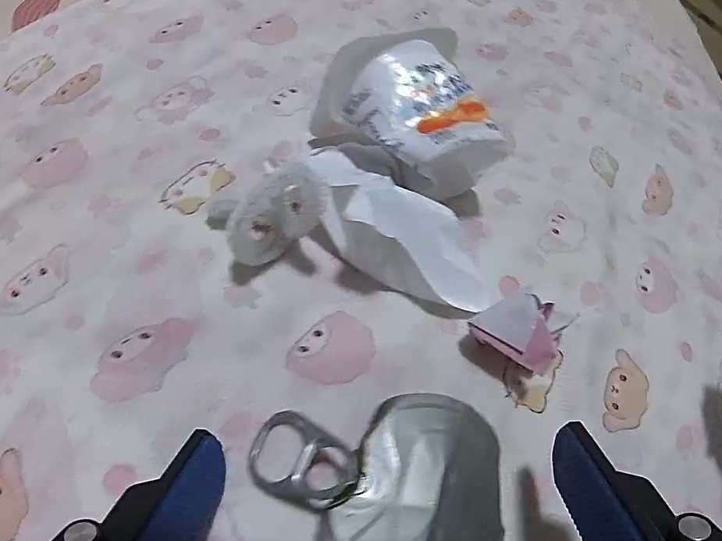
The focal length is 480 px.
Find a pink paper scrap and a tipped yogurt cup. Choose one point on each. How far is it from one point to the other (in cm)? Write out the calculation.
Pink paper scrap: at (517, 332), depth ≈ 15.4 cm
Tipped yogurt cup: at (427, 117), depth ≈ 16.5 cm
Gap across the image ≈ 8.3 cm
Depth gap = 16.5 - 15.4 = 1.1 cm
Straight-line distance = √(gap across the image² + depth gap²) = √(8.3² + 1.1²) = 8.4 cm
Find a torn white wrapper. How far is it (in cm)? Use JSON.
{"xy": [403, 234], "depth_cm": 16.1}
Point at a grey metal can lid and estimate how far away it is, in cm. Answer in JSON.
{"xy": [419, 515], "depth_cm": 10.1}
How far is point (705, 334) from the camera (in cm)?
18.6
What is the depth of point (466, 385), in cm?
14.5
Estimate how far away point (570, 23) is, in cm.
34.6
